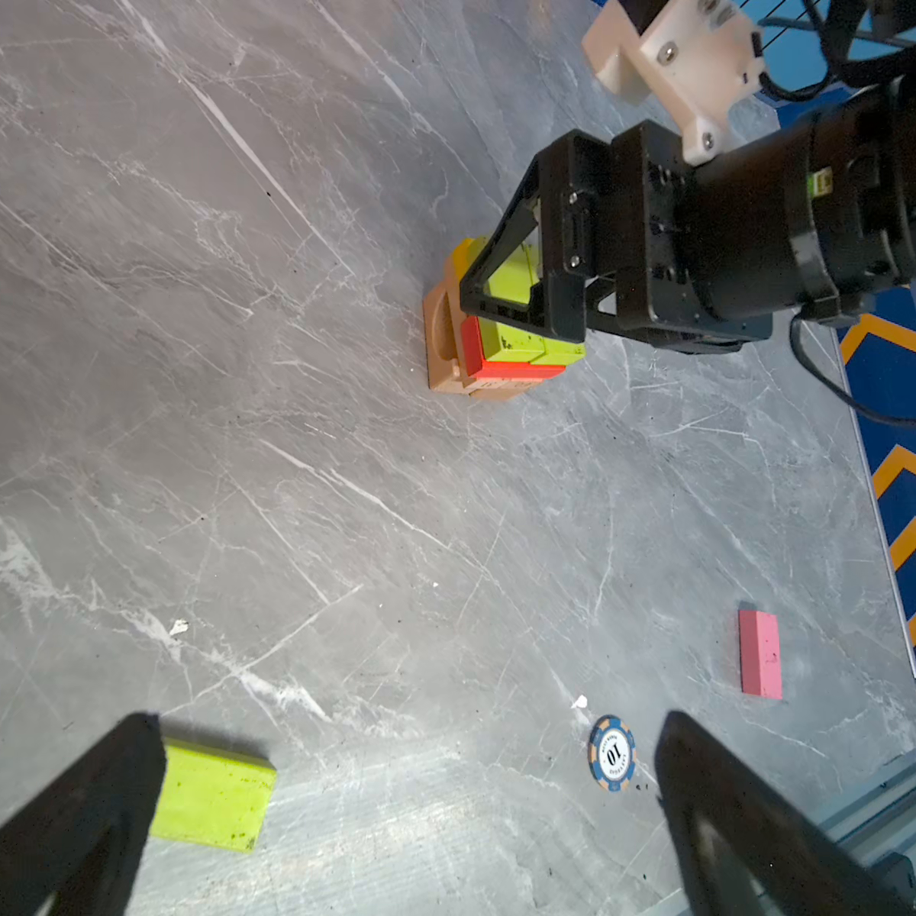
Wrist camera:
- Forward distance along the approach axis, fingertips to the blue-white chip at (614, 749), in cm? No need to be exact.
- about 15 cm
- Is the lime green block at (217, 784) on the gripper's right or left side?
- left
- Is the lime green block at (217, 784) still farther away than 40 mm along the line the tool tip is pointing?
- yes
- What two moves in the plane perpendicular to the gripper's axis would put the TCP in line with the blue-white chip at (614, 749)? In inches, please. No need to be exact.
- 5 in to the right and 9 in down
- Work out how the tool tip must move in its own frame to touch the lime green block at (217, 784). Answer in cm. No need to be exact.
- 8 cm to the left, 13 cm down and 7 cm forward
